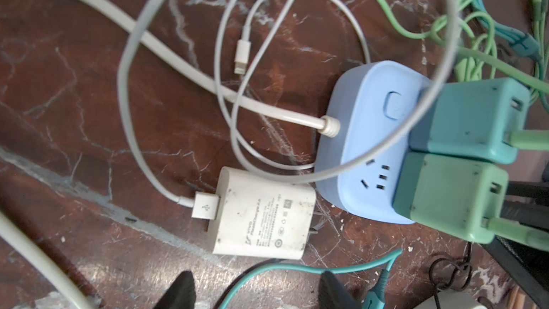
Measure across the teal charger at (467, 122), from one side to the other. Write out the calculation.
True size: about 4.0 cm
Edge pixels: (463, 157), (474, 81)
Size in the image = sqrt((474 - 463)^2 + (157 - 81)^2) = 77 px
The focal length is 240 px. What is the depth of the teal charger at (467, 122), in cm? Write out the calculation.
Distance = focal length * true size / size in the image = 240 * 4.0 / 77 = 12.5 cm
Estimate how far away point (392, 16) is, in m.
0.178
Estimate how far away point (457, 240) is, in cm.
24.9
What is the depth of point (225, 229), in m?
0.134
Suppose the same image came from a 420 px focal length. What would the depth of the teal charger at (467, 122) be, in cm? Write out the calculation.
Distance = focal length * true size / size in the image = 420 * 4.0 / 77 = 21.8 cm
